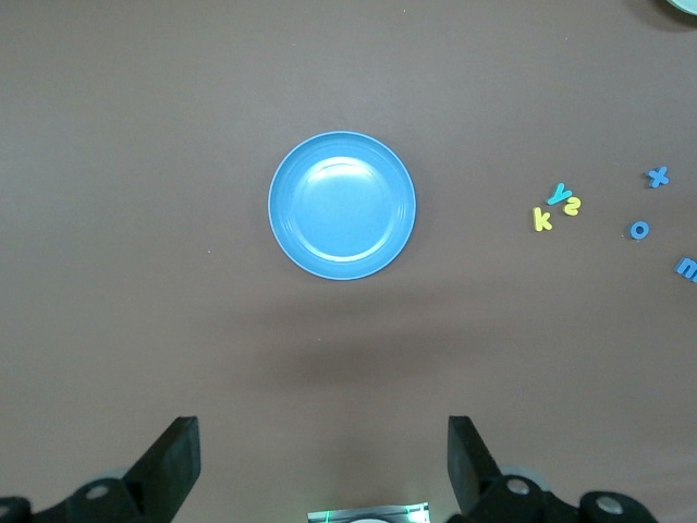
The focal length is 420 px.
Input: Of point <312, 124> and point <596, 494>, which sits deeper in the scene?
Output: point <312, 124>
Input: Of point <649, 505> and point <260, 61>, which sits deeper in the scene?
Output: point <649, 505>
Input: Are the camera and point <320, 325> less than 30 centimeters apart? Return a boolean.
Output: False
